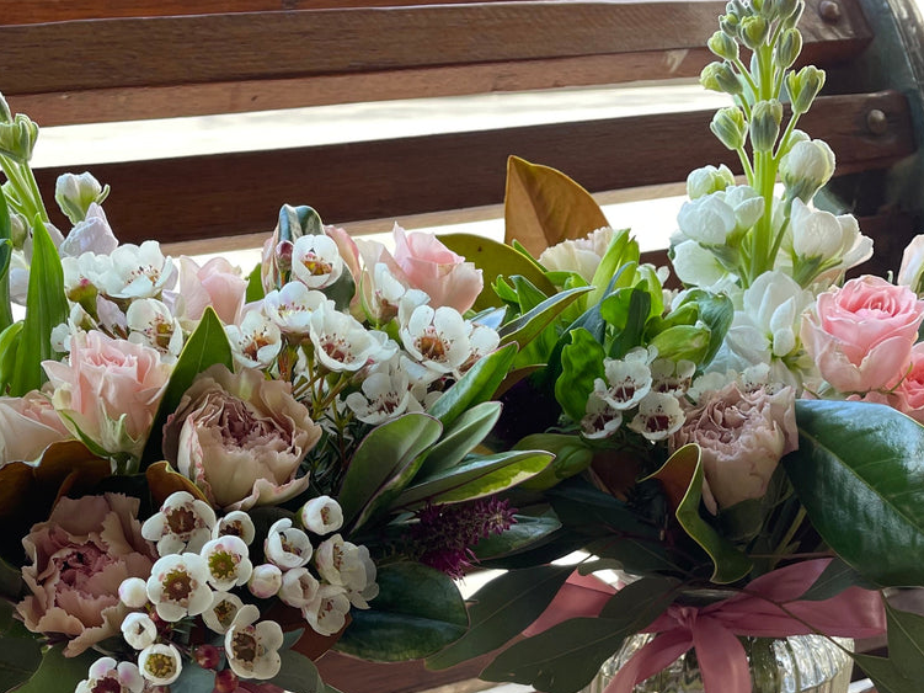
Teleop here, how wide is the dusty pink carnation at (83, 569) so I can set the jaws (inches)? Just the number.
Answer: 1.7
